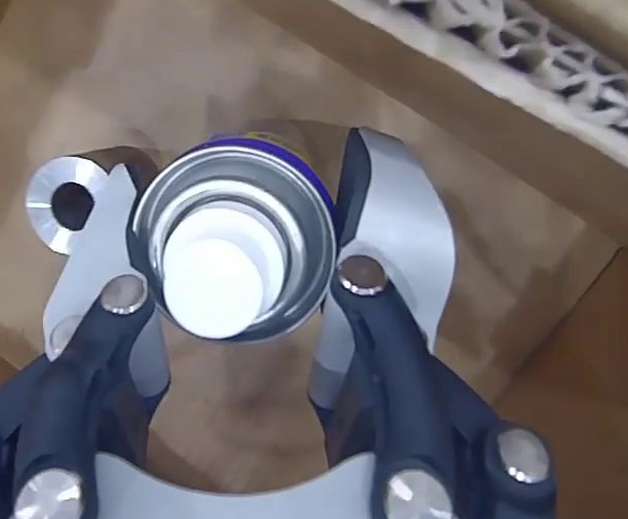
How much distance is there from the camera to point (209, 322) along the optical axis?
85mm

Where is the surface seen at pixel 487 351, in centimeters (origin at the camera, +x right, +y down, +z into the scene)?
(7.4, 4.0, 23.9)

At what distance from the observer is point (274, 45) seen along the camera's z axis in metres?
0.20

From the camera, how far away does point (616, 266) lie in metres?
0.22

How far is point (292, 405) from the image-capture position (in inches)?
10.05

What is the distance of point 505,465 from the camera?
78 mm

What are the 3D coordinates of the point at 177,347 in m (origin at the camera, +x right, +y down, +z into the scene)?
(-0.068, 0.044, 0.253)

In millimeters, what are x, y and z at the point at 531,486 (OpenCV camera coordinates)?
(29, 30, 77)

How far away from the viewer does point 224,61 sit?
0.666 ft

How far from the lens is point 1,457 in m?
0.07

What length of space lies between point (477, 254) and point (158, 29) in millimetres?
171

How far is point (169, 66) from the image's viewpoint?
0.20m

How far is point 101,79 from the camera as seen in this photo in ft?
0.69
